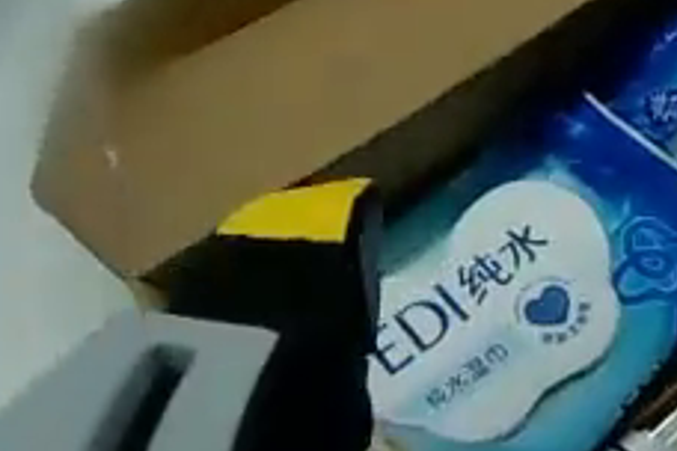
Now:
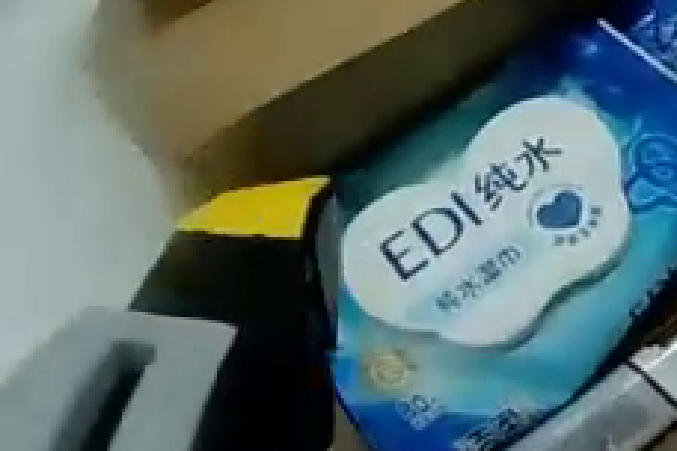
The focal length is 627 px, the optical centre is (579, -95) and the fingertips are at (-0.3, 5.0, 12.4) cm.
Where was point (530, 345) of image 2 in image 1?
[520, 438]
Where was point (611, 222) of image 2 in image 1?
[600, 319]
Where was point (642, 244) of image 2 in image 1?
[632, 339]
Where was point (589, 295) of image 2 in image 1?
[578, 389]
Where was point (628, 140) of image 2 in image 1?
[616, 226]
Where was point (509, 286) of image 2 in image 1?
[497, 383]
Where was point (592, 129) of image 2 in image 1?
[579, 214]
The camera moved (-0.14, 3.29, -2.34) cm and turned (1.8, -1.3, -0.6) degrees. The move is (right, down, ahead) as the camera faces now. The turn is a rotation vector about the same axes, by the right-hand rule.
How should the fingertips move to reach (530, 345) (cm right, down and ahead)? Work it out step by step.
Same point in image 1: (520, 438)
Lens distortion: too large to triangulate
Depth ≈ 16.2 cm
Right of the camera ≈ -1.6 cm
Down from the camera ≈ 13.9 cm
Offset = (right, down, depth) − fingertips = (-1.6, 13.9, 16.2) − (-0.3, 5.0, 12.4) = (-1.3, 8.9, 3.8) cm
Would the fingertips close on that exact spot? no
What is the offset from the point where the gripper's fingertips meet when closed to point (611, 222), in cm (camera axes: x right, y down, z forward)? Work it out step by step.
Same point in image 1: (600, 319)
Lens distortion: too large to triangulate
Depth ≈ 19.0 cm
Right of the camera ≈ 1.1 cm
Down from the camera ≈ 10.6 cm
Offset = (right, down, depth) − fingertips = (1.1, 10.6, 19.0) − (-0.3, 5.0, 12.4) = (1.4, 5.6, 6.6) cm
Would the fingertips close on that exact spot? no
